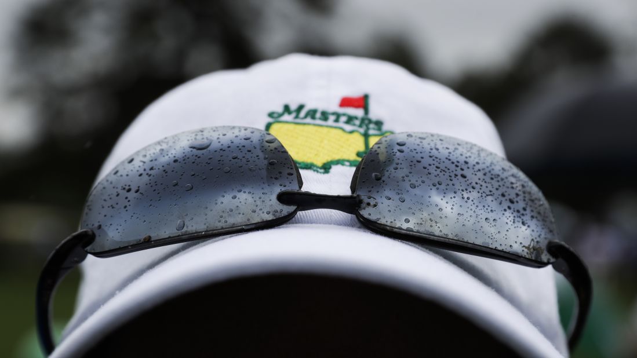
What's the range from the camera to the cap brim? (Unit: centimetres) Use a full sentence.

From the viewpoint of this photo, the cap brim is 20.7 cm away.

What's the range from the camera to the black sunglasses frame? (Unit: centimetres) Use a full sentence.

The black sunglasses frame lies at roughly 22.3 cm from the camera.

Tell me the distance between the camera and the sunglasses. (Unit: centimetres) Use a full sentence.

The distance between the lens and the sunglasses is 22.5 cm.

